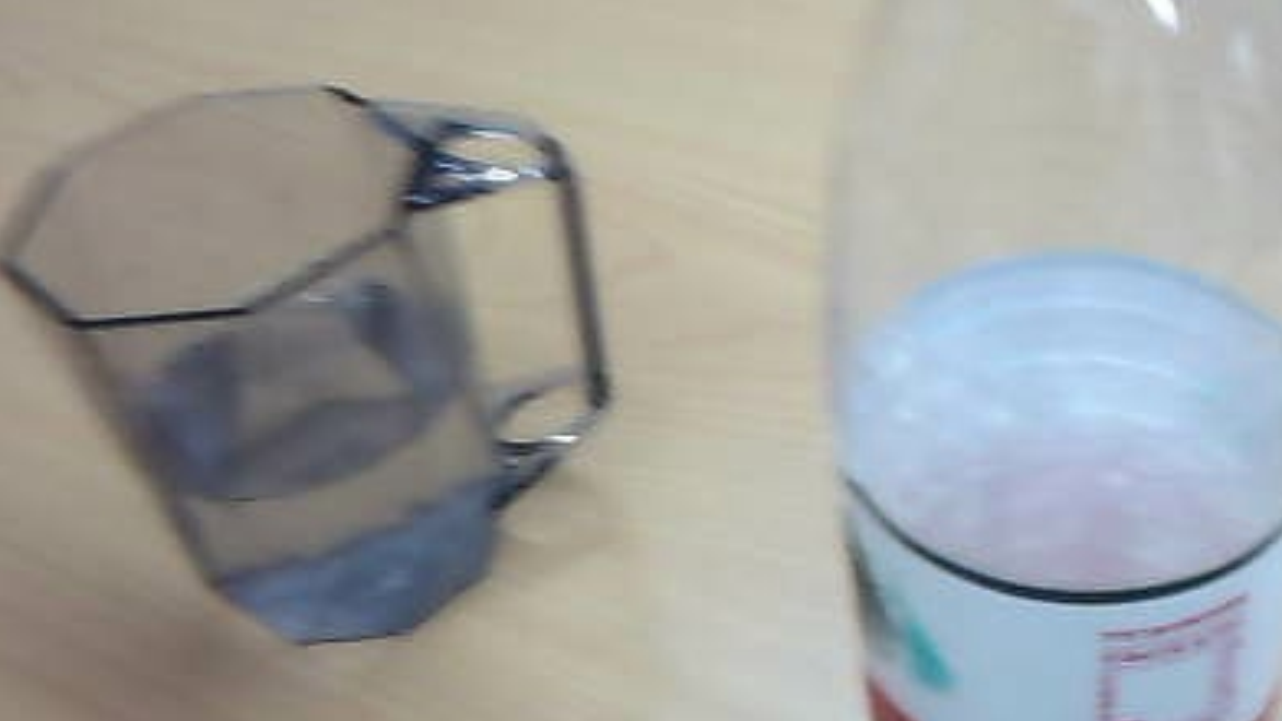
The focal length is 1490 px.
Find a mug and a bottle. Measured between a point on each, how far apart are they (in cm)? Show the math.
Mug: pixel (309, 365), depth ≈ 27.7 cm
Bottle: pixel (1083, 460), depth ≈ 16.7 cm
Gap in the image plane ≈ 12.7 cm
Depth gap = 27.7 - 16.7 = 11.0 cm
Total distance = √(gap in the image plane² + depth gap²) = √(12.7² + 11.0²) = 16.8 cm
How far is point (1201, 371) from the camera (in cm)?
16.4
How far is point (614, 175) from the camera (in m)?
0.470
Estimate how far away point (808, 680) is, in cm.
32.2
